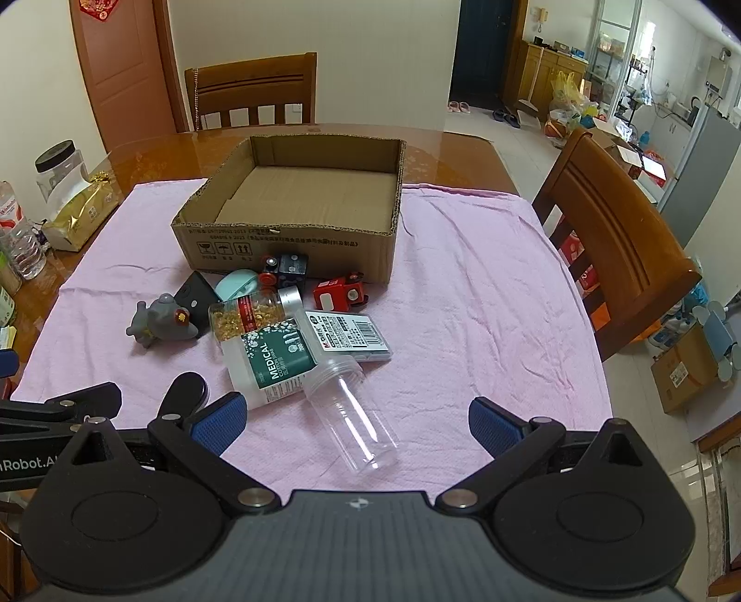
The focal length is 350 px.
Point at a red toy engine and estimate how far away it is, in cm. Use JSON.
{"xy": [343, 293], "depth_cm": 33.2}
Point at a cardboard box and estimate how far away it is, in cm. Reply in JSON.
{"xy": [323, 197], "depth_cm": 47.4}
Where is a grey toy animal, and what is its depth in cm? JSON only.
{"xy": [166, 320], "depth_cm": 29.9}
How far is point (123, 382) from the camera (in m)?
0.304
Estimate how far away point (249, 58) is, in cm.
161.4
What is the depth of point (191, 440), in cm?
7.5
